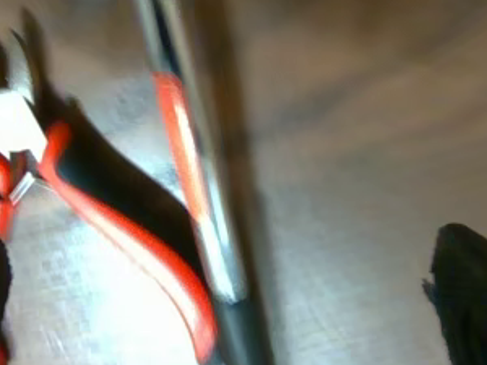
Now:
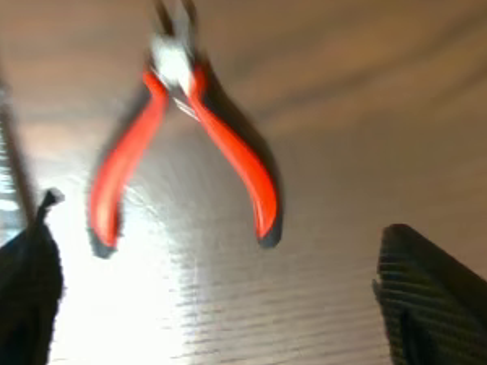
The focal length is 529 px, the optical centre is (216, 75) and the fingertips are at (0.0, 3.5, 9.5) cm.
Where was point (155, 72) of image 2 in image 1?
out of view
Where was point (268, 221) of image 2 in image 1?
[210, 338]
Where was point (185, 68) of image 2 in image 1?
[35, 128]
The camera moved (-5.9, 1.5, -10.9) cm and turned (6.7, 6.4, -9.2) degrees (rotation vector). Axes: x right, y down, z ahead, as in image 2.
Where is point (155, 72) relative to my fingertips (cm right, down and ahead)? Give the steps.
Match in image 1: out of view, so can't triangulate
Depth by eye ≈ 23.4 cm
Right of the camera = (x − centre x) × depth ÷ focal length = (155 − 216) × 23.4 ÷ 529 = -2.7 cm
Down from the camera = (y − centre y) × depth ÷ focal length = (72 − 75) × 23.4 ÷ 529 = -0.1 cm
From the fingertips = (right, down, depth) − fingertips = (-2.7, -0.1, 23.4) − (0.0, 3.5, 9.5) = (-2.7, -3.6, 13.9) cm
Would closing now pinch that exact spot? no
